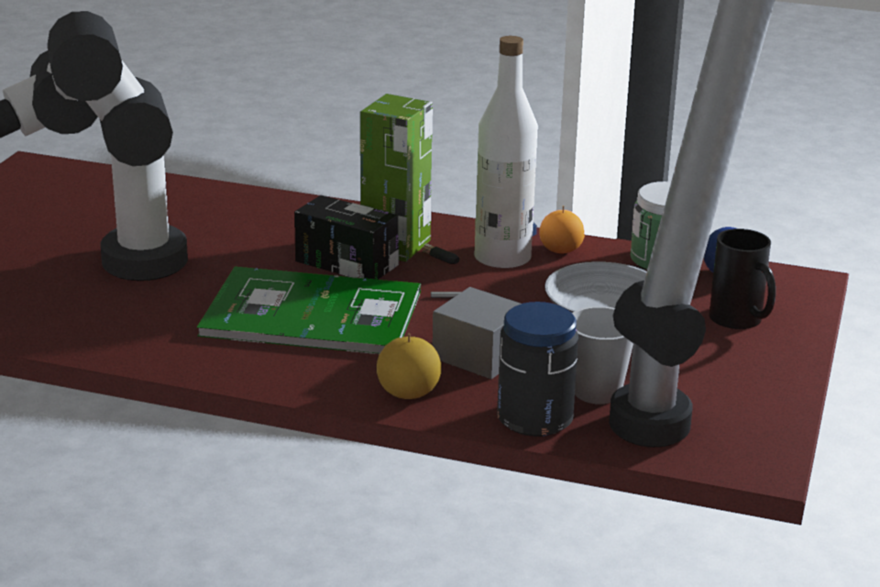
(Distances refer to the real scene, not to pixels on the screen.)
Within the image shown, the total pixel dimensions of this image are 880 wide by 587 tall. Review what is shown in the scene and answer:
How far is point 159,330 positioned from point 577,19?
1.279 metres

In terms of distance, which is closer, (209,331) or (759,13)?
(759,13)

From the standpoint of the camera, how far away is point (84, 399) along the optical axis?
3568 millimetres

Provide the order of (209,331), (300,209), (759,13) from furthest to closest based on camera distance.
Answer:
(300,209)
(209,331)
(759,13)

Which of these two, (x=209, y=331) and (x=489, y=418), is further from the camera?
(x=209, y=331)

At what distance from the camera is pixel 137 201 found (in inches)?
80.65

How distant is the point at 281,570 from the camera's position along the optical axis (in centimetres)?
304.0

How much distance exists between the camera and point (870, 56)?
5.704 meters

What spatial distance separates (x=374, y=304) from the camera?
2007 mm

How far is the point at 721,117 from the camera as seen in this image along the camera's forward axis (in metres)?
1.619

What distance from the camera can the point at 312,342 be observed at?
6.339 feet

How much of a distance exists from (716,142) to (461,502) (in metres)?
1.731

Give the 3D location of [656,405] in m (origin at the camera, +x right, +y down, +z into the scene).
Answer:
(0.234, 0.121, 1.747)

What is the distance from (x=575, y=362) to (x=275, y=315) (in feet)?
1.374

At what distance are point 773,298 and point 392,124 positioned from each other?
0.524 meters

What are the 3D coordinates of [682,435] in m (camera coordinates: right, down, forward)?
(0.264, 0.154, 1.757)

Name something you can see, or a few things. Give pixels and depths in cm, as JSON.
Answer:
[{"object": "bottle", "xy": [506, 167], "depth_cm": 206.6}, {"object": "book", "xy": [310, 310], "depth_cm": 199.0}]

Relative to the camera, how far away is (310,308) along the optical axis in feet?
6.541
